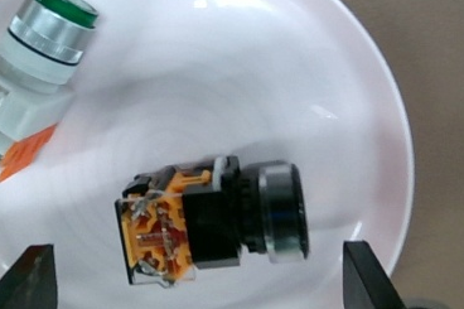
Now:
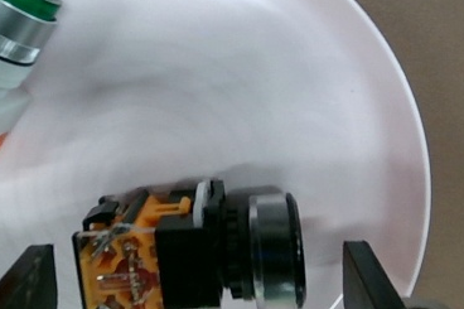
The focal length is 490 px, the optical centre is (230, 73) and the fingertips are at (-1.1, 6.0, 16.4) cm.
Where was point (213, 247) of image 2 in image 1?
[229, 207]
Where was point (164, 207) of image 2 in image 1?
[189, 179]
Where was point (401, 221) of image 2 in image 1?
[390, 188]
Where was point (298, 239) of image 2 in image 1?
[300, 200]
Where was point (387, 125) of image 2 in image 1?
[374, 106]
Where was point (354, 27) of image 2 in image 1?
[341, 22]
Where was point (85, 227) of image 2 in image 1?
[124, 196]
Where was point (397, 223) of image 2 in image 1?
[387, 190]
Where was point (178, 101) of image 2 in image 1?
[197, 91]
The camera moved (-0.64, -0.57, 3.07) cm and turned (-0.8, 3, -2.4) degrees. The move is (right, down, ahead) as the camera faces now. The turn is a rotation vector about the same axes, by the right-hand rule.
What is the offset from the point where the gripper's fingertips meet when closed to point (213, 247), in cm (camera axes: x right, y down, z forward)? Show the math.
Same point in image 1: (229, 207)
Lens distortion: small
Without the rotation = (229, 207) rotated by (0.8, -3, 2.4) degrees = (198, 199)
Parallax in y = 199 - 247 = -48 px
Pixels from centre = 199 - 73 = 126 px
Depth = (focal length * move down - pixels from centre * move ahead) / parallax = (490 * (-0.57) - 126 * 3.07) / (-48) = (-279.3 - 386.82) / (-48) = -666.12 / (-48) = 13.9 cm
Right of the camera = (x - centre x) * depth / focal length = (213 - 230) * 13.9 / 490 = -0.5 cm
Down from the camera = (y - centre y) * depth / focal length = (247 - 73) * 13.9 / 490 = 4.9 cm
From the fingertips = (right, down, depth) - fingertips = (-0.5, 4.9, 13.9) - (-1.1, 6.0, 16.4) = (0.6, -1.1, -2.5) cm
Would the fingertips close on that exact spot? maybe
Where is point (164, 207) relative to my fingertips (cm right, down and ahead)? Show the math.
Same point in image 1: (189, 179)
Lens distortion: small
Without the rotation = (189, 179) rotated by (0.8, -3, 2.4) degrees = (159, 170)
Parallax in y = 170 - 207 = -37 px
Pixels from centre = 170 - 73 = 97 px
Depth = (focal length * move down - pixels from centre * move ahead) / parallax = (490 * (-0.57) - 97 * 3.07) / (-37) = (-279.3 - 297.79) / (-37) = -577.09 / (-37) = 15.6 cm
Right of the camera = (x - centre x) * depth / focal length = (164 - 230) * 15.6 / 490 = -2.1 cm
Down from the camera = (y - centre y) * depth / focal length = (207 - 73) * 15.6 / 490 = 4.3 cm
From the fingertips = (right, down, depth) - fingertips = (-2.1, 4.3, 15.6) - (-1.1, 6.0, 16.4) = (-1.0, -1.7, -0.8) cm
Would the fingertips close on that exact spot? maybe
